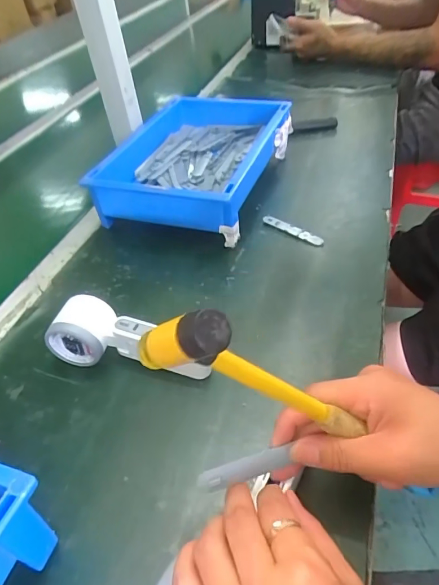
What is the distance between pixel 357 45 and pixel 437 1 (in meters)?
0.497

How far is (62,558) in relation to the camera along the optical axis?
1.049ft

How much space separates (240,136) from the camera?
29.30 inches

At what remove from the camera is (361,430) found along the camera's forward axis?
28.9cm

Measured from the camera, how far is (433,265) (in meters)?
0.781

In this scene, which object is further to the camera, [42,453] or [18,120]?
[18,120]

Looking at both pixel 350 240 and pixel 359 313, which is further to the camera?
pixel 350 240

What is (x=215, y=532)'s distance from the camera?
0.245 meters

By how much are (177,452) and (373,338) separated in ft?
0.734

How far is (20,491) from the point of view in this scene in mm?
272

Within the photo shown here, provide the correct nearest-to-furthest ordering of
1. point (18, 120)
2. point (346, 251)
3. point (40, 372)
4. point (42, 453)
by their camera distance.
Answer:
1. point (42, 453)
2. point (40, 372)
3. point (346, 251)
4. point (18, 120)

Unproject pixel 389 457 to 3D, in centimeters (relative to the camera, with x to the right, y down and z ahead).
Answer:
(10.7, 10.4, 26.9)

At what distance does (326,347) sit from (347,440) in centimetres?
15.6

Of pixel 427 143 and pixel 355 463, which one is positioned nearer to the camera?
pixel 355 463

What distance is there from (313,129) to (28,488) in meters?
0.779

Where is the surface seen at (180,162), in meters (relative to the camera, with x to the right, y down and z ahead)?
(-0.062, -0.209, 0.688)

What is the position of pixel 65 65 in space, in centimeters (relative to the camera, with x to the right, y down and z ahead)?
(-67.5, -99.4, 187.2)

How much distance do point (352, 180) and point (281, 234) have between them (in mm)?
194

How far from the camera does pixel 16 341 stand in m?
0.483

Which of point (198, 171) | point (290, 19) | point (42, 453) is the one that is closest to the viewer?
point (42, 453)

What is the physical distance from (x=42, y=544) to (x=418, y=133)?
132.4cm

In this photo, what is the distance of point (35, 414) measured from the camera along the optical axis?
41.5cm

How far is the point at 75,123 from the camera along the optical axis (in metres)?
2.128
